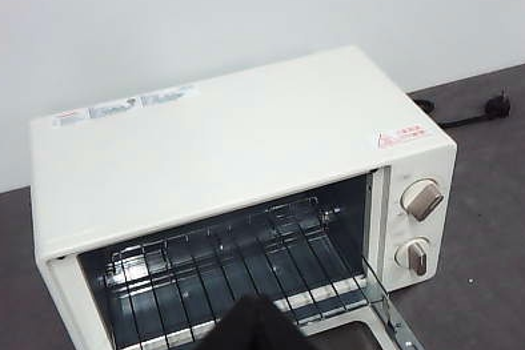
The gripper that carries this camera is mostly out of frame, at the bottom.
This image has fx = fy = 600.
In this image, the oven at [232, 159] sits on the gripper's left.
